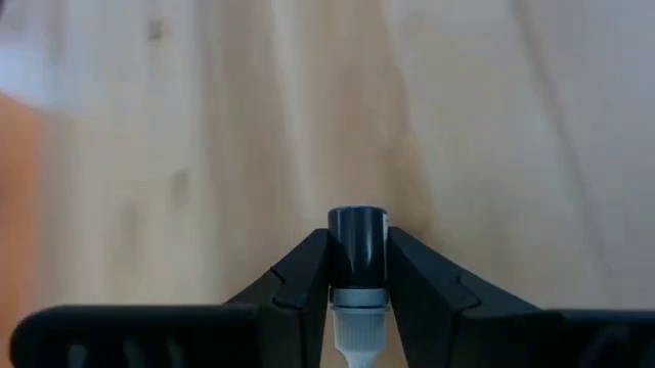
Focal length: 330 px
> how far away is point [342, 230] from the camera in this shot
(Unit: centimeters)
Its depth is about 9.4 centimeters.
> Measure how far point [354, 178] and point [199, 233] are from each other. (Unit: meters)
About 0.063 meters, straight-line.
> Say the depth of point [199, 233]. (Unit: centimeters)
Approximately 12.7 centimeters.
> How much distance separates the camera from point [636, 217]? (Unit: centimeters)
9.7 centimeters or so.
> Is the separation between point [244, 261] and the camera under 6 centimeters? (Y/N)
N
